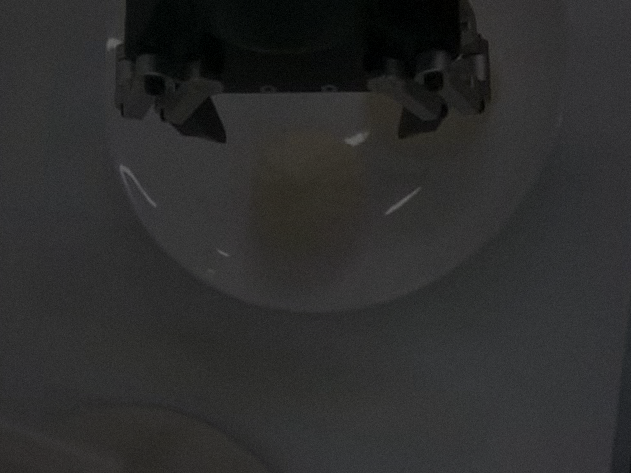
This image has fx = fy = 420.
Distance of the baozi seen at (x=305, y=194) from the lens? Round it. Around 29 cm
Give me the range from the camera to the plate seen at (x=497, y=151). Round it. Around 25 cm
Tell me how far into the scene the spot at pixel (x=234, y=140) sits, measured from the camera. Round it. Around 30 cm
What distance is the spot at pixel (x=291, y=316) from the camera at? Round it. Around 30 cm
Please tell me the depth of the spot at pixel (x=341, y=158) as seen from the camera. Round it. Around 29 cm
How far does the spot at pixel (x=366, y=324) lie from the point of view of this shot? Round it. Around 29 cm
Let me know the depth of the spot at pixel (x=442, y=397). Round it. Around 27 cm
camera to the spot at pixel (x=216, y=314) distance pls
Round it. Around 31 cm
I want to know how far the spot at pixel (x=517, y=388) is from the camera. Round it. Around 26 cm
